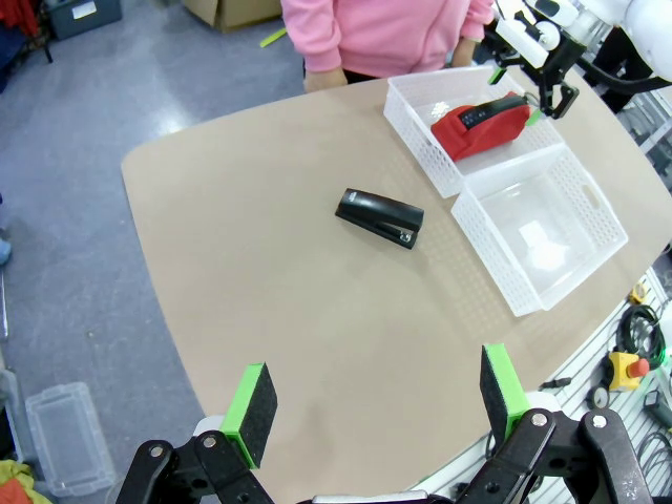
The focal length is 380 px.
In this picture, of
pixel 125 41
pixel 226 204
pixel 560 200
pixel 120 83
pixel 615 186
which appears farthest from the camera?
pixel 125 41

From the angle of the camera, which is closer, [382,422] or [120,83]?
[382,422]

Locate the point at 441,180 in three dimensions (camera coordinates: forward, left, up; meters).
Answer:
(0.565, -0.161, 0.120)

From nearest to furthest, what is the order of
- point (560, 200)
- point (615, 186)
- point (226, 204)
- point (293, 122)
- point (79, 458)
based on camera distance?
point (226, 204)
point (293, 122)
point (560, 200)
point (615, 186)
point (79, 458)

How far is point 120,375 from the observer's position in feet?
3.915

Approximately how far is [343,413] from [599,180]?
0.730 m

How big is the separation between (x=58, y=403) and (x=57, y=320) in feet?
1.088

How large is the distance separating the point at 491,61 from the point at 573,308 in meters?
1.618

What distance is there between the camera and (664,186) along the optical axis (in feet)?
2.550

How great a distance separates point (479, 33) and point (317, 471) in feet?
3.225

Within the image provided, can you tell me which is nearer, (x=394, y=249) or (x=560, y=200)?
(x=394, y=249)

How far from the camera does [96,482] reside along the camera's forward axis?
0.999 meters

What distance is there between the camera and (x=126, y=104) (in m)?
1.687

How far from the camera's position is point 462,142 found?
0.564m

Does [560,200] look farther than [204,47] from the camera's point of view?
No

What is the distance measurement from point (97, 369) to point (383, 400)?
1224 millimetres

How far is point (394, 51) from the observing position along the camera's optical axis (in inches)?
28.69

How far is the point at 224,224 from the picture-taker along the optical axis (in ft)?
1.642

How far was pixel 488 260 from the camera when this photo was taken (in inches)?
20.82

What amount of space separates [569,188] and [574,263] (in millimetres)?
147

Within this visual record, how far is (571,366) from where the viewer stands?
2.152ft

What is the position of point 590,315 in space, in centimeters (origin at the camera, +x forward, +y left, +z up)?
(54.9, -43.5, -9.8)

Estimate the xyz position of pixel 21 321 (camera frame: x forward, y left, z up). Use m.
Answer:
(1.174, 1.305, -0.263)
